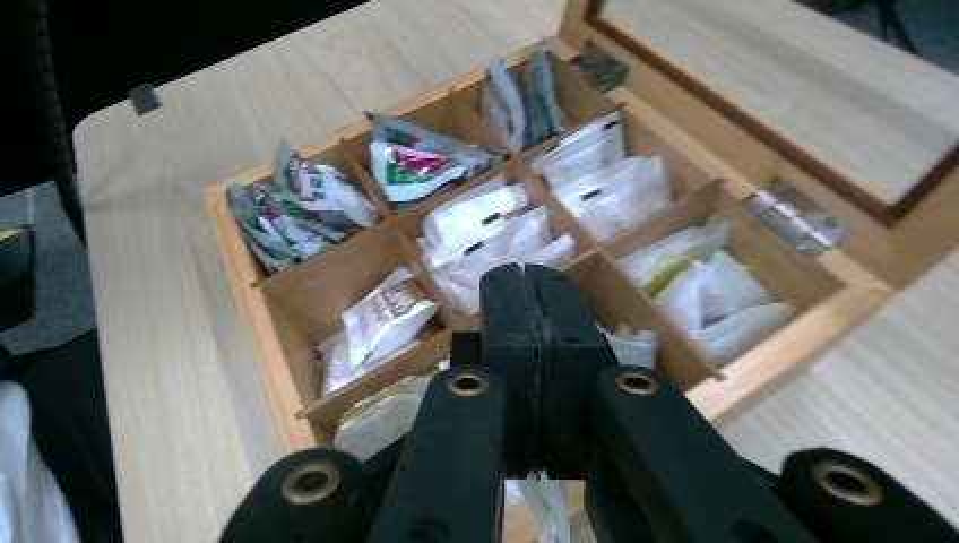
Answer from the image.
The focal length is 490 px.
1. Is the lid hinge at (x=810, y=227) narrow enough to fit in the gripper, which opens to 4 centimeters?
yes
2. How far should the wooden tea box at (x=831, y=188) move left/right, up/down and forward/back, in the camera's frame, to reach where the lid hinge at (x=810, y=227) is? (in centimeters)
left 0.3 centimeters; down 1.5 centimeters; forward 0.8 centimeters
